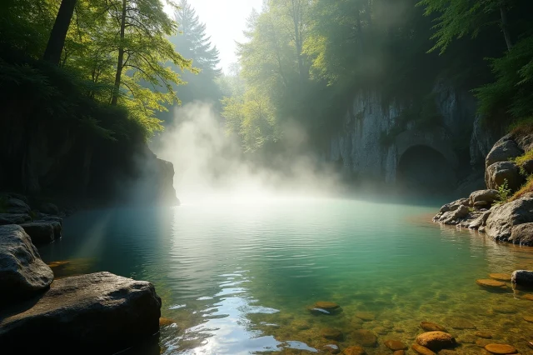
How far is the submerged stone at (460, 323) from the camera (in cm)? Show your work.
Endpoints: (448, 324), (475, 327)
Physical span ≈ 30.5 cm
Span in the image = √((475 - 448)² + (327 - 324)²) = 27 px
Focal length ≈ 340 px
Distance from the camera = focal length × physical span / span in the image = 340 × 30.5 / 27 = 384.1 cm
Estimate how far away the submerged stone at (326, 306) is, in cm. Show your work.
Endpoints: (313, 305), (339, 306)
Physical span ≈ 34.4 cm
Span in the image = √((339 - 313)² + (306 - 305)²) = 26 px
Distance from the camera = focal length × physical span / span in the image = 340 × 34.4 / 26 = 449.8 cm
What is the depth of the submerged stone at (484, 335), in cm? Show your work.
Endpoints: (474, 333), (492, 336)
Physical span ≈ 18.9 cm
Span in the image = √((492 - 474)² + (336 - 333)²) = 18 px
Distance from the camera = focal length × physical span / span in the image = 340 × 18.9 / 18 = 357.0 cm
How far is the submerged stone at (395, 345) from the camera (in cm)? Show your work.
Endpoints: (385, 344), (405, 345)
Physical span ≈ 21.0 cm
Span in the image = √((405 - 385)² + (345 - 344)²) = 20 px
Distance from the camera = focal length × physical span / span in the image = 340 × 21.0 / 20 = 357.0 cm
